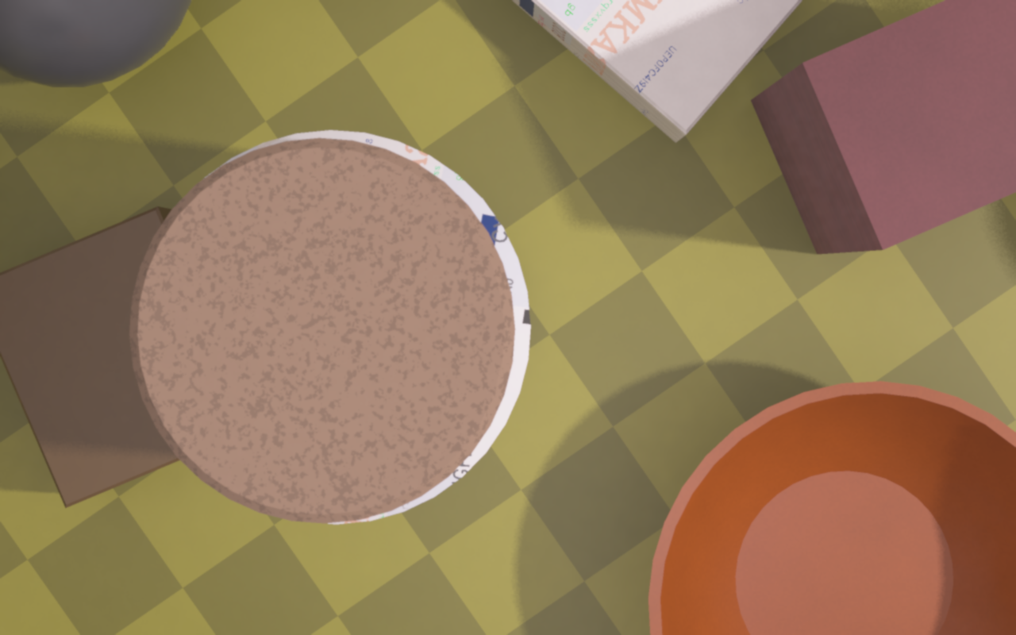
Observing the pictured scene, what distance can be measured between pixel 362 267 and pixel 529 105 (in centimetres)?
14.2

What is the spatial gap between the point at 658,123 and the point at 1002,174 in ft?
0.321

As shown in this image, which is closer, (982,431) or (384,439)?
(384,439)

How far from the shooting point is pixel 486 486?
1.350 ft

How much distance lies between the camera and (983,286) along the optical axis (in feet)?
1.345

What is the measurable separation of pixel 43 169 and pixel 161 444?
0.280 ft

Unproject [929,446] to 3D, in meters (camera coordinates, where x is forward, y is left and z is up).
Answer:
(0.396, -0.111, -0.034)

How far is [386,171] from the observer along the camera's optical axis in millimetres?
279

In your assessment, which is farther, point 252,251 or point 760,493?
point 760,493

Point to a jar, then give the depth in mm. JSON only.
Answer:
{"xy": [330, 328], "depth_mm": 279}

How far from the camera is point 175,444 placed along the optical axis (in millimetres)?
280

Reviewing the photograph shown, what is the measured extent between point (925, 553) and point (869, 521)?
18 millimetres

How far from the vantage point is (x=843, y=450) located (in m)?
0.402

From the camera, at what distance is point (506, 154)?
40.9cm

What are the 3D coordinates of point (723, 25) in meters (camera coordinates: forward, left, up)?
(0.383, -0.055, 0.075)

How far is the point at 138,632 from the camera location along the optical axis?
0.413 meters

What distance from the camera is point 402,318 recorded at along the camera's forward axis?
27.9cm
